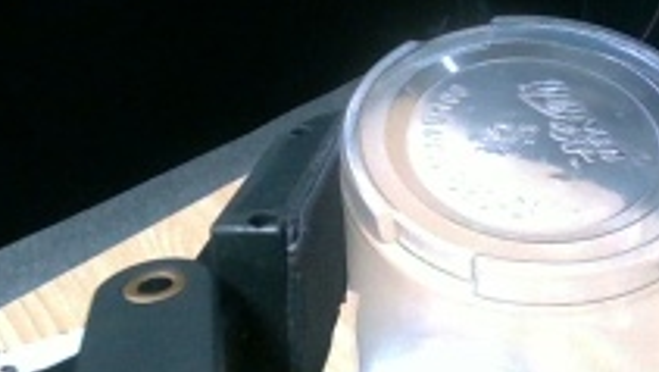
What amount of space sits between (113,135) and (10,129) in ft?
0.47

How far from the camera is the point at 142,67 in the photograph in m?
1.09

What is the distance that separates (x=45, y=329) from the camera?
495 mm

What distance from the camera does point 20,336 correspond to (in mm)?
496

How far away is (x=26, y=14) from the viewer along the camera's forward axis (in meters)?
0.95

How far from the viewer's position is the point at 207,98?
1188 millimetres

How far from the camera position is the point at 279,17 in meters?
1.22

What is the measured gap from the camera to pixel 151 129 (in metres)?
1.14

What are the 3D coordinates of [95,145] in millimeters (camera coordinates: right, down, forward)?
(-343, -64, 1094)

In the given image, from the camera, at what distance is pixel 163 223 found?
56.6 cm

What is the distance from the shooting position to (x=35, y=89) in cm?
100.3

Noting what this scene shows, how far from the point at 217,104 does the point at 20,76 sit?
0.31 m

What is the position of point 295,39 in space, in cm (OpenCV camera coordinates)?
(-5.9, -27.0, 125.9)

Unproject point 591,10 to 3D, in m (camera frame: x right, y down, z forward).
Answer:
(0.632, -0.422, 1.537)
